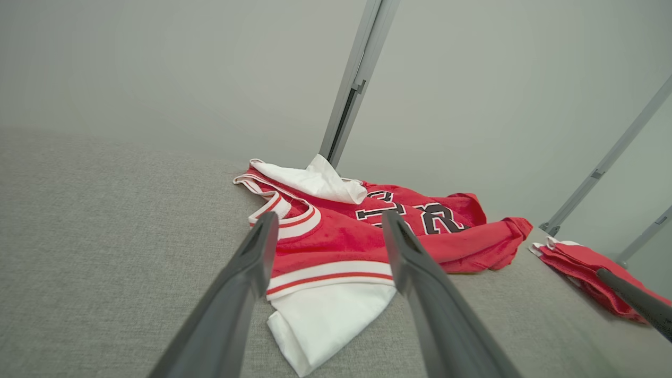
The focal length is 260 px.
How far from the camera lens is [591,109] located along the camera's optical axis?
0.836 m

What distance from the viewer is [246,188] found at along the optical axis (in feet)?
1.083

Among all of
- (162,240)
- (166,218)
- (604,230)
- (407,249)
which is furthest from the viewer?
(604,230)

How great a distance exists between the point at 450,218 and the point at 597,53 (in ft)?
2.816

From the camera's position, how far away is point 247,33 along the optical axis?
0.574m

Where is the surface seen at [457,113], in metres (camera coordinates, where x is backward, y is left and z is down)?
(-0.767, -0.355, -0.220)

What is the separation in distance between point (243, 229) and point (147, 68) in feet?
1.765

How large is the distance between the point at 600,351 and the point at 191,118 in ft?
2.746

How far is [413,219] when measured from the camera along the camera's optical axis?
317mm

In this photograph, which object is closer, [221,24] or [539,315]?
[539,315]

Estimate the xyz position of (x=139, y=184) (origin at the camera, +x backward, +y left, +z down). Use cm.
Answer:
(-27.4, 21.0, -0.5)

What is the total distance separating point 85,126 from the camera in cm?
60.0

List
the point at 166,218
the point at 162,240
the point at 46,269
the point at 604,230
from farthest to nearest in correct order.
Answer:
the point at 604,230, the point at 166,218, the point at 162,240, the point at 46,269

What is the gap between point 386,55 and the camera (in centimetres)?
65.6

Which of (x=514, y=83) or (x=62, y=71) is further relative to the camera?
(x=514, y=83)

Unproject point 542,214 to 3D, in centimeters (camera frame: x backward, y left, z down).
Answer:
(-105.9, -86.0, 10.5)

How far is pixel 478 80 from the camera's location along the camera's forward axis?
0.726m

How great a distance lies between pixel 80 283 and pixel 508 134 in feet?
3.317

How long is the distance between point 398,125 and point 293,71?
32.0 cm

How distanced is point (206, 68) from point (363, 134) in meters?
0.420

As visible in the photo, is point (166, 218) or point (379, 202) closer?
point (166, 218)

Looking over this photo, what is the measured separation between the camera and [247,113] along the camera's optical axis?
2.171 ft

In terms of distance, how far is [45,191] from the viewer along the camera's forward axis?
8.91 inches
